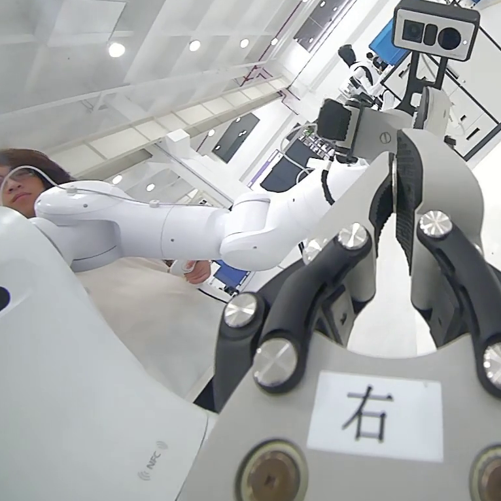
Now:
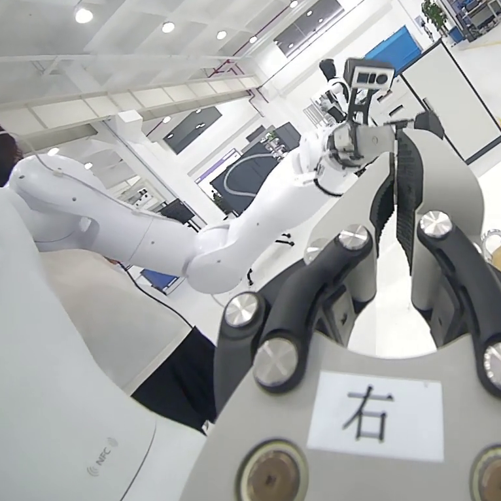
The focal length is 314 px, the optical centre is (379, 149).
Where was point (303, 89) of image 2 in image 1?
[330, 80]
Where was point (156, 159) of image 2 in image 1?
[209, 170]
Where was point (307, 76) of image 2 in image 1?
[331, 67]
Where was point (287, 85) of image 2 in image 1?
[314, 79]
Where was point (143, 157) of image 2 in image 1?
[197, 170]
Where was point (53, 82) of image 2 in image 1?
[103, 116]
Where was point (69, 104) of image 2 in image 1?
[120, 135]
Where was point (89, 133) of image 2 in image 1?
[145, 157]
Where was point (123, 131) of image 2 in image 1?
[175, 150]
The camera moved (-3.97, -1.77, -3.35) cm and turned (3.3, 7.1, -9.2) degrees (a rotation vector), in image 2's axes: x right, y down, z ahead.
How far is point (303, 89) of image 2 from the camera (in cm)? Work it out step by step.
Match in image 1: (330, 80)
Lens distortion: small
Corrected for the turn = (330, 80) rotated by (-3.3, -7.1, 9.2) degrees = (301, 87)
Parallax in x = 301 - 303 = -2 px, too small to triangulate
Depth by eye ≈ 615.5 cm
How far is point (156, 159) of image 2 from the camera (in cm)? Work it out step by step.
Match in image 1: (209, 170)
Lens distortion: too large to triangulate
Depth by eye ≈ 456.6 cm
